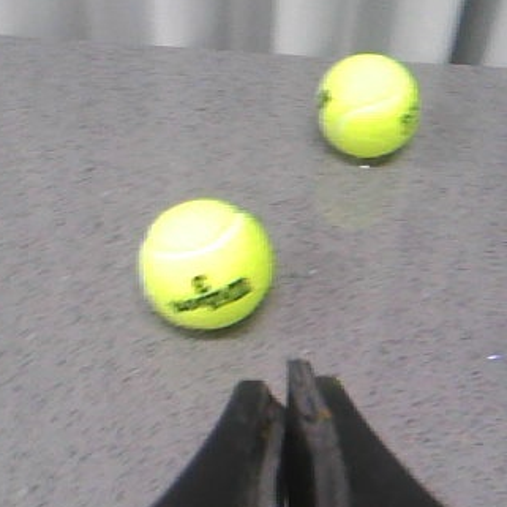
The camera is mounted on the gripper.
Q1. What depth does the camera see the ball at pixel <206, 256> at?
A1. Depth: 37.1 cm.

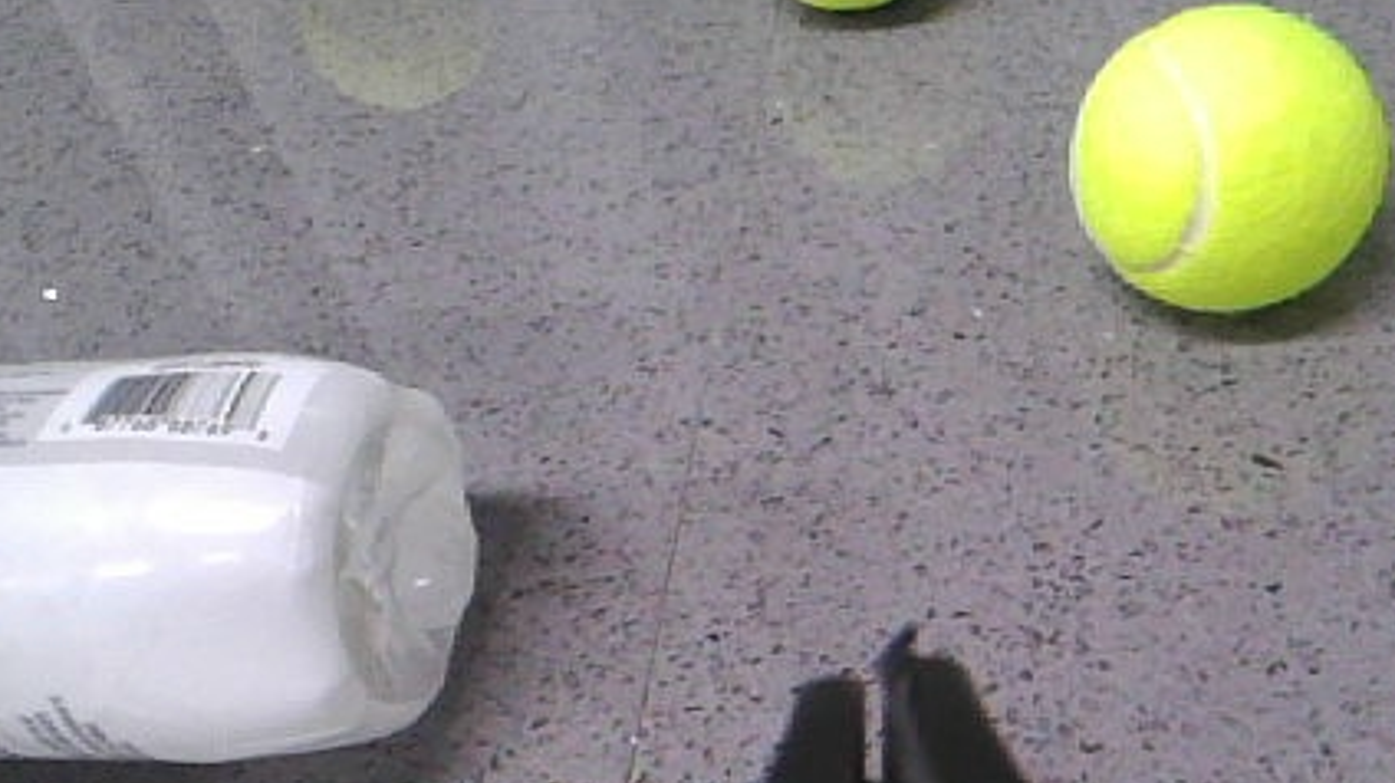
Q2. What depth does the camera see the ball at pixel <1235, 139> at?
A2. Depth: 33.0 cm.

